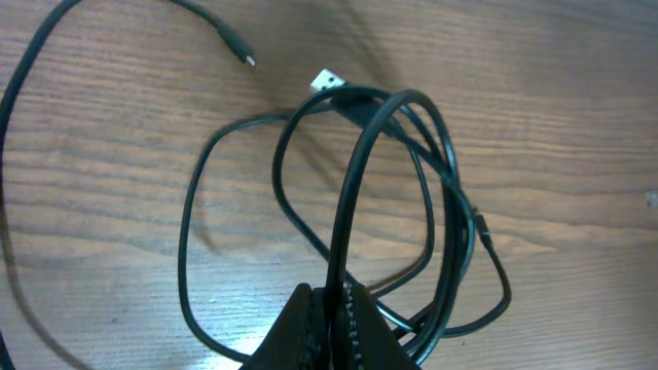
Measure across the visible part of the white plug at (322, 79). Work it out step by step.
True span: about 2.0 cm
Endpoints: (311, 83), (337, 76)
Span in pixels = sqrt((337 - 311)^2 + (83 - 76)^2) = 27 px
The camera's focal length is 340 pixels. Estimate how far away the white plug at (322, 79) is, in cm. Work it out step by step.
Depth = focal length * true span / span in pixels = 340 * 2.0 / 27 = 25.2 cm
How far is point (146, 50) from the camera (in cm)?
21.0
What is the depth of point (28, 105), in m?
0.195
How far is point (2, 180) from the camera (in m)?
0.192
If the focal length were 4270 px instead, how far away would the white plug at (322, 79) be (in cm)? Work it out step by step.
Depth = focal length * true span / span in pixels = 4270 * 2.0 / 27 = 316.3 cm
